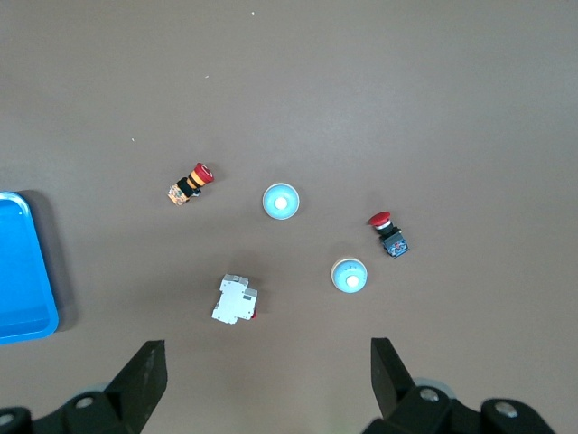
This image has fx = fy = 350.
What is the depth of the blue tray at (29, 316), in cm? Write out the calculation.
Actual size ~ 23.3 cm
Edges: (29, 208), (29, 339)
Size in pixels = 339 - 208 = 131 px
Distance = focal length * actual size / size in pixels = 350 * 23.3 / 131 = 62.3 cm
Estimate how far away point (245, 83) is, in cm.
59.0
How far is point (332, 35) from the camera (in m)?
0.580
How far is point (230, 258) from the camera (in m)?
0.634
